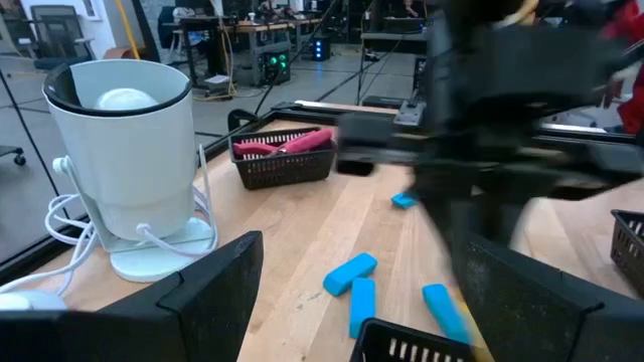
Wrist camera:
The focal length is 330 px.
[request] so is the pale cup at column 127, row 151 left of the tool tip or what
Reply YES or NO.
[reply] YES.
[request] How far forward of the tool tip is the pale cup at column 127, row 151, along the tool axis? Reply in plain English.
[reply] Along the gripper's pointing direction, the pale cup at column 127, row 151 lies ahead of the fingertips by 15.9 centimetres.
